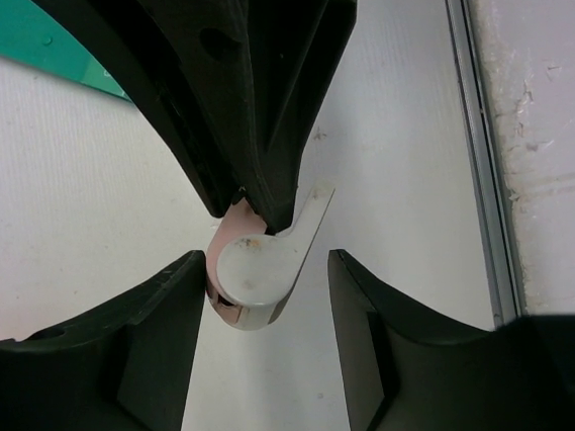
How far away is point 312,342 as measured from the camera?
1.023 ft

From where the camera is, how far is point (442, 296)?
31.3 cm

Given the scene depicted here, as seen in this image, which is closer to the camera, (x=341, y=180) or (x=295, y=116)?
(x=295, y=116)

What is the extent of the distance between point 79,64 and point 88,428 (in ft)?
0.985

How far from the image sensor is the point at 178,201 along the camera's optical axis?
1.012ft

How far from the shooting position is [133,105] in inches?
12.06

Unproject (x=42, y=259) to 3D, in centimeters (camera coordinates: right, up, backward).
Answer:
(-19.4, -3.5, -30.7)

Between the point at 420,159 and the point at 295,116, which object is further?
the point at 420,159

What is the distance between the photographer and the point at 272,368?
0.311 m

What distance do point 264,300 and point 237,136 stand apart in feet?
0.165

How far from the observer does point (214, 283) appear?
12.4cm

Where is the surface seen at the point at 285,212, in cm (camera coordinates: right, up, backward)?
(-0.1, 0.1, -13.3)

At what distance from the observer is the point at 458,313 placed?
0.313 metres

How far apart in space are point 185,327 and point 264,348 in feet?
0.697

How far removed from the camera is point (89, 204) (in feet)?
1.008

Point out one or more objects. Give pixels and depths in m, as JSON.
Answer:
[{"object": "drive", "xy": [259, 270], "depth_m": 0.124}]

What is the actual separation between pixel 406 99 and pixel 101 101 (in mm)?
240

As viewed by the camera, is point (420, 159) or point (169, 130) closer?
point (169, 130)
